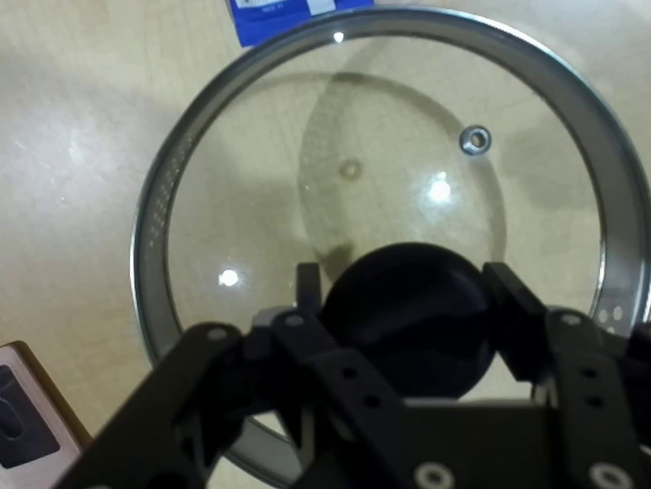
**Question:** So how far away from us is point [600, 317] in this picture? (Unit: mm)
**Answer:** Maybe 217 millimeters.

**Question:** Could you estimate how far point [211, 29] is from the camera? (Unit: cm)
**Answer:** Estimated at 26.5 centimeters.

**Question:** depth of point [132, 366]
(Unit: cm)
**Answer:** I'd say 34.1 centimeters.

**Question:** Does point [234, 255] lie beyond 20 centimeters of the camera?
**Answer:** Yes.

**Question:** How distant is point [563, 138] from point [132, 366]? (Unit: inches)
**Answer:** Approximately 12.0 inches.

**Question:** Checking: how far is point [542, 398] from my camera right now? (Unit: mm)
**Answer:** 114 millimeters.

